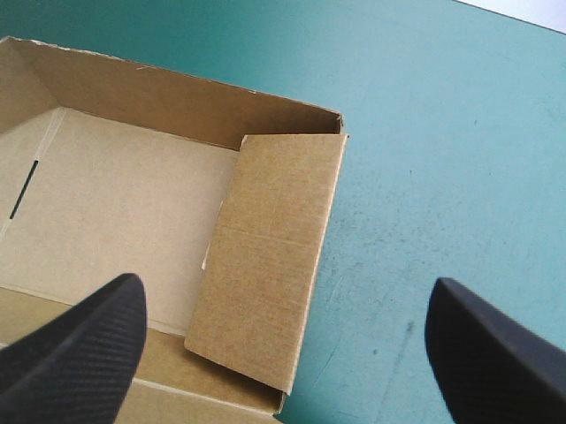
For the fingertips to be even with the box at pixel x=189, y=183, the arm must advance 29.6cm.
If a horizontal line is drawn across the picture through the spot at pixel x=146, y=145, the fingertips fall below it.
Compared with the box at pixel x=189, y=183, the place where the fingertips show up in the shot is lower.
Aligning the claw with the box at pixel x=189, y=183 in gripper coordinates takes 9.2cm left and 6.9cm down.
